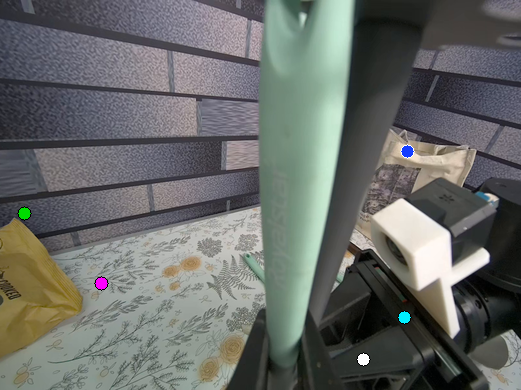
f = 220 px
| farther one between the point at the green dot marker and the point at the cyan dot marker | point at the green dot marker |
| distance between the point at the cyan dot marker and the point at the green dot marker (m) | 0.619 |
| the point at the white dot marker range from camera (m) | 0.120 |
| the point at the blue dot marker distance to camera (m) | 0.480 |
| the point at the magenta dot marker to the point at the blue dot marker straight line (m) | 0.680 |
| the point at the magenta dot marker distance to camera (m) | 0.431 |
